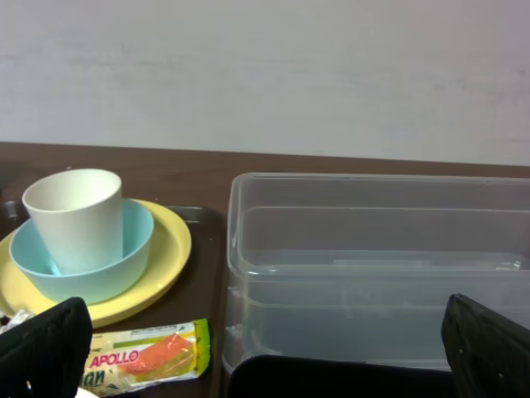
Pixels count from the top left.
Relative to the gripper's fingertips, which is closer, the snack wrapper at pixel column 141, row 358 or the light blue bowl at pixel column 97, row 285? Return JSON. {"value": "snack wrapper"}
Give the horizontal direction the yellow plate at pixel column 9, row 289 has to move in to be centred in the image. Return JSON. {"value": "right"}
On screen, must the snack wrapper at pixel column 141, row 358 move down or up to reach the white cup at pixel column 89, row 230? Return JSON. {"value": "up"}
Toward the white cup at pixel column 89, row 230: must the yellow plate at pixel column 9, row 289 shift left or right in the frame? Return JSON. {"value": "right"}
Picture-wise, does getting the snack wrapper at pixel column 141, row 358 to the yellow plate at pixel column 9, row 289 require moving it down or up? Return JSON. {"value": "up"}
